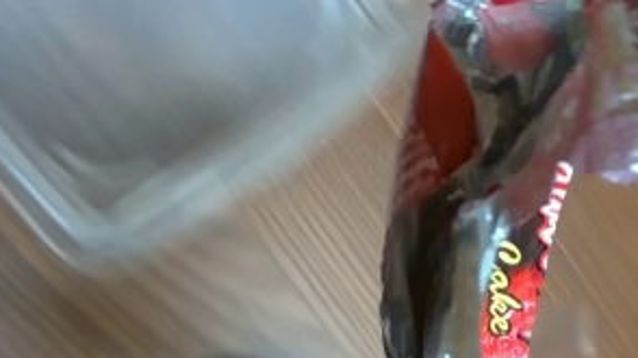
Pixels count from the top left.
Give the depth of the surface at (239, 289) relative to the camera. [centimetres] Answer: Maybe 33.2 centimetres.
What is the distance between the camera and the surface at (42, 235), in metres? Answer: About 0.312 metres.
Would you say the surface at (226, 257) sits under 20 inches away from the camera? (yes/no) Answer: Yes.
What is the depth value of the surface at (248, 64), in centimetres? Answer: The surface at (248, 64) sits about 34.3 centimetres away.
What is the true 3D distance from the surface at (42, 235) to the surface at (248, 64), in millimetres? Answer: That's roughly 116 millimetres.
